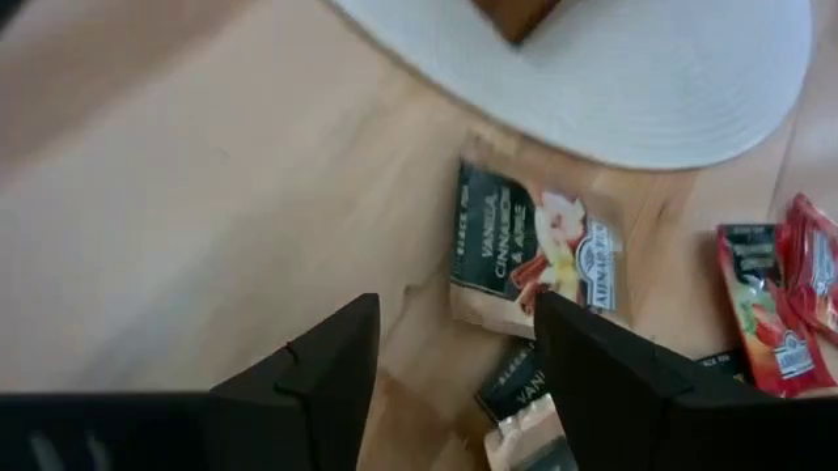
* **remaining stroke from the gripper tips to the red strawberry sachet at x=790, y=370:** 0.059 meters
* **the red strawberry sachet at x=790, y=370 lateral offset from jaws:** right 0.152 meters
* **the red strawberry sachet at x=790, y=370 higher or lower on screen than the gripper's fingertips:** lower
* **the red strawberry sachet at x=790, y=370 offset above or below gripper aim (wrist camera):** down 0.063 meters
